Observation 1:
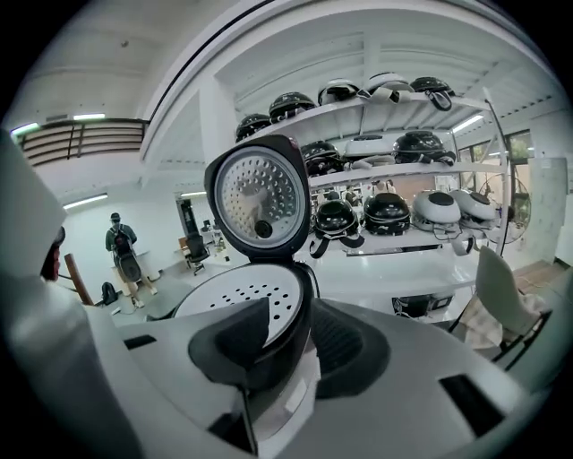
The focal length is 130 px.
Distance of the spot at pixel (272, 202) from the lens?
29.8 centimetres.
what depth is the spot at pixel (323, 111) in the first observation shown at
63.0 centimetres.
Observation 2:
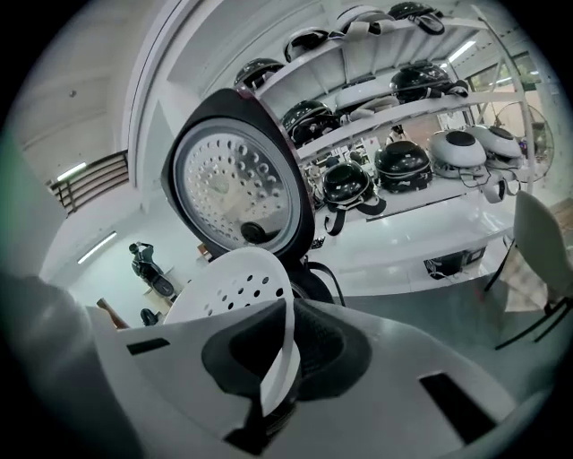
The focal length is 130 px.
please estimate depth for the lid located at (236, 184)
18.4 centimetres.
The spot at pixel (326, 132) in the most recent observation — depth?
56.1 centimetres.
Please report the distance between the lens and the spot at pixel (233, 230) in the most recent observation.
24.5 centimetres.
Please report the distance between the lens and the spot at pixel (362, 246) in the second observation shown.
104.5 centimetres.
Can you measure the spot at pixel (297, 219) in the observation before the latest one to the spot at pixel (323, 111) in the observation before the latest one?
78.9 centimetres.
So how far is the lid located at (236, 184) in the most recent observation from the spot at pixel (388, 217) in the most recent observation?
143.2 centimetres.
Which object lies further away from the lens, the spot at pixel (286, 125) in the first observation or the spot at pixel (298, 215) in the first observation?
The spot at pixel (286, 125) in the first observation.
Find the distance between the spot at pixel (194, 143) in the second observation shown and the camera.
14.7 centimetres.
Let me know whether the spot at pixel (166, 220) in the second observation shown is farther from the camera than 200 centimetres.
Yes.
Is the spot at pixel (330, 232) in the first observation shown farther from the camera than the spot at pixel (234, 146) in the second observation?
Yes.
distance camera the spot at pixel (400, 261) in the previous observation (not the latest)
107.7 centimetres.
